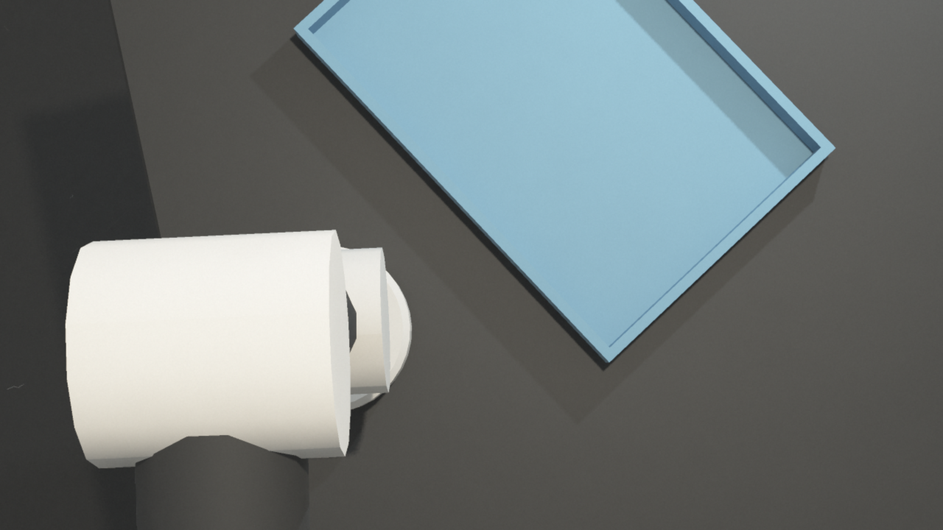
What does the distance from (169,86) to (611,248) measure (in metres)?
0.291

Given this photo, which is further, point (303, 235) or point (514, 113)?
point (514, 113)

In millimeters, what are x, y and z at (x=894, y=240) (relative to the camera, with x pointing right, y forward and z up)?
(260, 920, 15)

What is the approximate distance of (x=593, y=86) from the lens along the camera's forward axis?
0.924 meters

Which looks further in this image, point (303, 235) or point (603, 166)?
point (603, 166)

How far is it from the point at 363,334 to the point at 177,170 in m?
0.239

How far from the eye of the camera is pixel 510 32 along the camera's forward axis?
3.040 ft

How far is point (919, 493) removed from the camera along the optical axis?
90.9cm

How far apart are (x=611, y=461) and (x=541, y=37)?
264 mm

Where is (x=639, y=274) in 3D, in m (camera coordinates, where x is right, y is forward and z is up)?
(0.103, 0.916, -0.006)

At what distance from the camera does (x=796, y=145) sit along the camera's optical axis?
92.2cm

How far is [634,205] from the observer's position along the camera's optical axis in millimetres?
919

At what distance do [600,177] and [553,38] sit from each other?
91 mm

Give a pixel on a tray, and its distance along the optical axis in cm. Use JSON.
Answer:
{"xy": [579, 136], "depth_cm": 92.2}

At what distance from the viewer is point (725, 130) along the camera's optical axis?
92.2 centimetres

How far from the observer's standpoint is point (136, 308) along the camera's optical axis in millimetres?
467

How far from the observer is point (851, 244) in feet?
3.019
